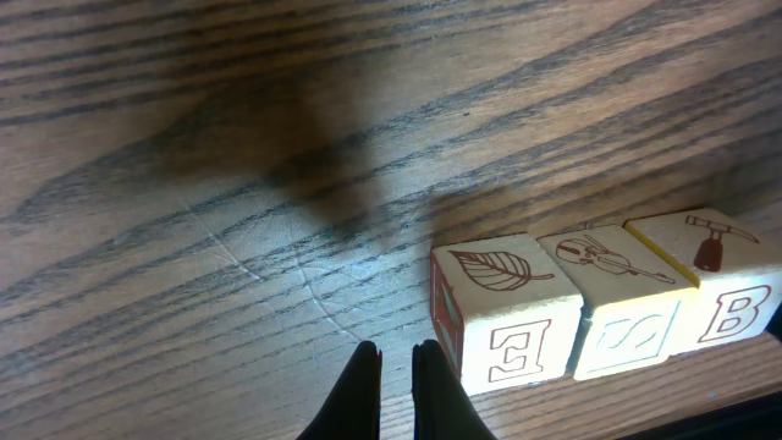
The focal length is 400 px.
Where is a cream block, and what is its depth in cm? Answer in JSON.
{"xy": [721, 256], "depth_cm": 10.7}
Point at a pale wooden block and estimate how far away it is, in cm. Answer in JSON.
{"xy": [506, 298], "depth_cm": 9.5}
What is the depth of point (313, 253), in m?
0.109
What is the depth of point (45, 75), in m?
0.076
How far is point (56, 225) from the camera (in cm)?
9.2
